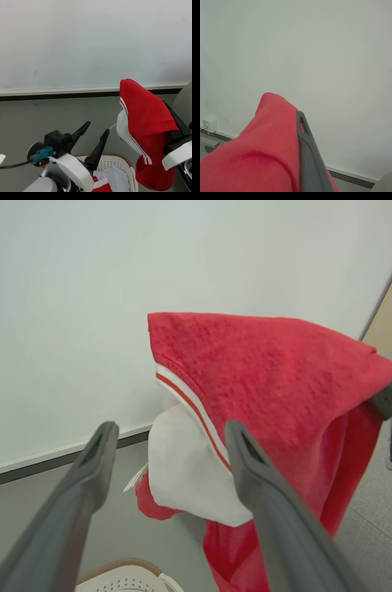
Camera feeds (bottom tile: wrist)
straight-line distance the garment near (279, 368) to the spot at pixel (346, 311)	144 centimetres
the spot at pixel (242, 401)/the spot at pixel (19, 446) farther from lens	the spot at pixel (19, 446)
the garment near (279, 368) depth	18 centimetres
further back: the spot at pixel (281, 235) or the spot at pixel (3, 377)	the spot at pixel (281, 235)
